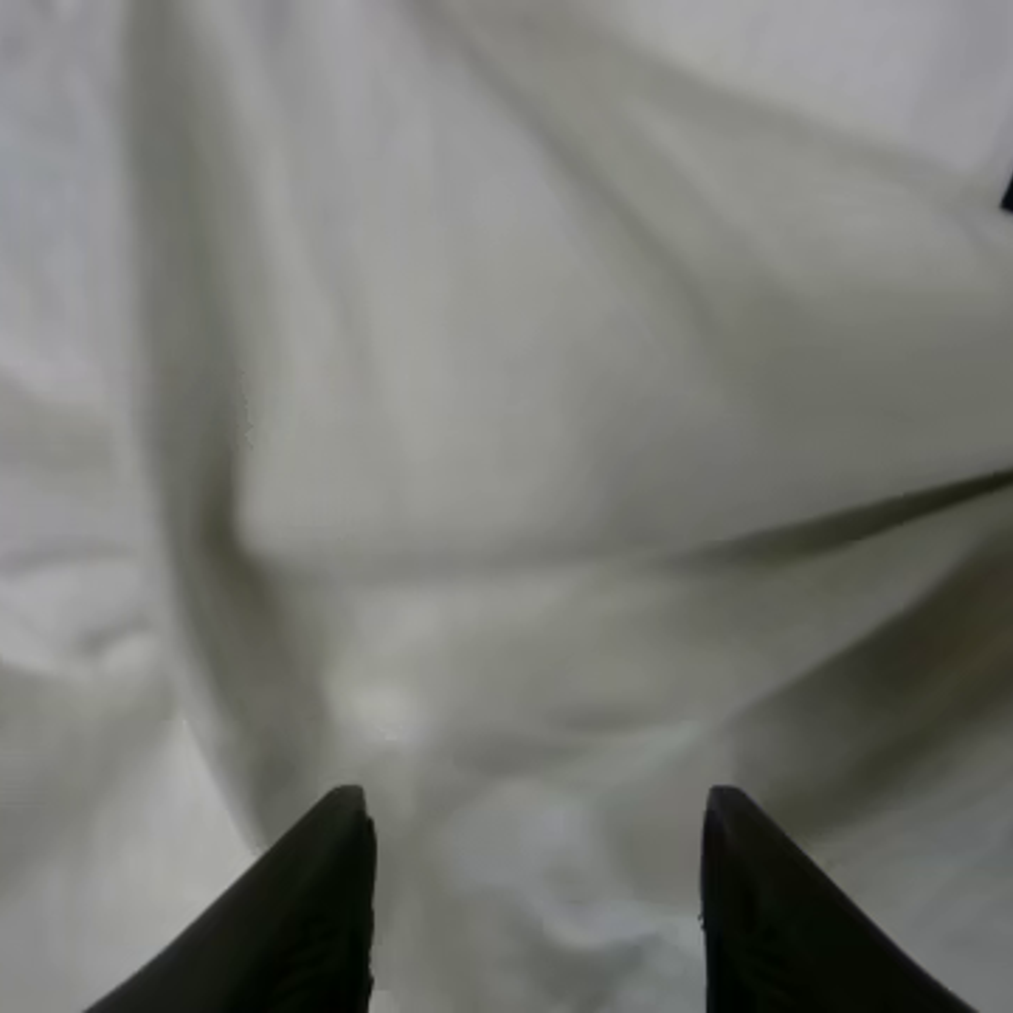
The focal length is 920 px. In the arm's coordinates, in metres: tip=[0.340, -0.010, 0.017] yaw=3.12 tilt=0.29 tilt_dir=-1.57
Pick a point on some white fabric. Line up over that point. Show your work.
White fabric: at (434, 398)
Where the gripper would land: (539, 719)
Offset right in the image: about -0.014 m
Offset up in the image: about 0.044 m
Image right, in the arm's axes = (cos(yaw), sin(yaw)) = (cos(3.12), sin(3.12)) = (-1.000, 0.022)
Image up, in the arm's axes = (-sin(yaw), cos(yaw)) = (-0.022, -1.000)
Move = offset right * image right + offset up * image up = -0.014 * (-1.000, 0.022) + 0.044 * (-0.022, -1.000) = (0.013, -0.044) m
Goal = tip + move = (0.340, -0.010) + (0.013, -0.044) = (0.353, -0.054) m
Length of the move = sqrt(0.013^2 + (-0.044)^2) = 0.046 m
Lined up already (within 0.02 m)? 0.046 >= 0.02, so no
